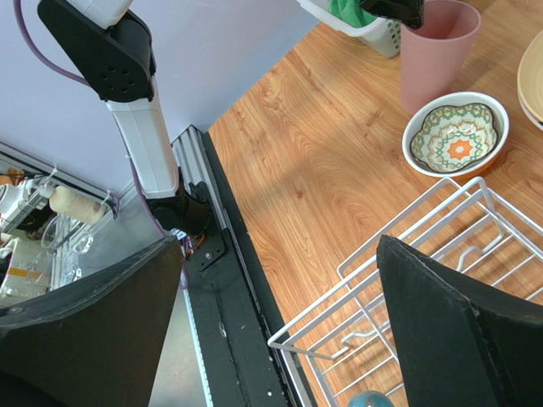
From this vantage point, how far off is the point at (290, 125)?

694 mm.

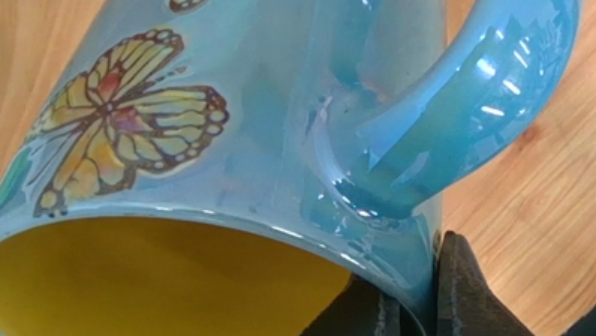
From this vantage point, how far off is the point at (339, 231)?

93 mm.

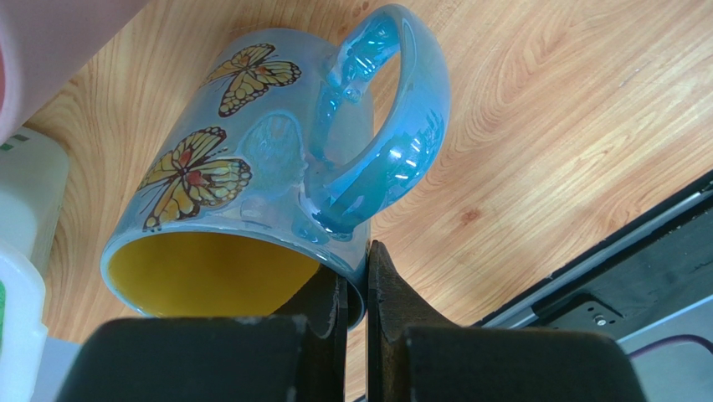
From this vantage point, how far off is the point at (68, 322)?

339 mm.

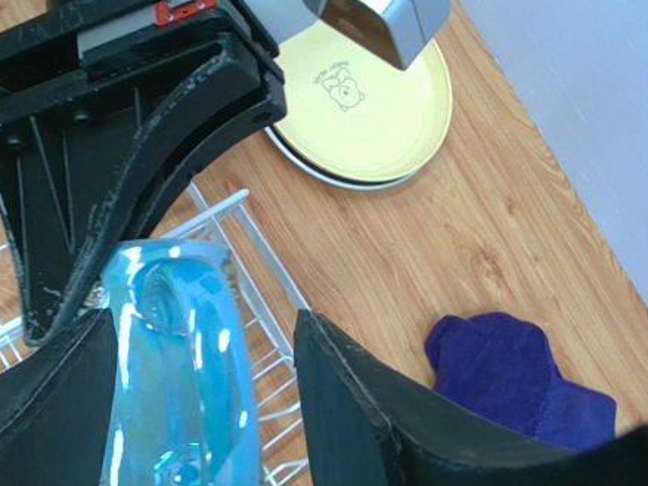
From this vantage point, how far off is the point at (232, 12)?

191 mm.

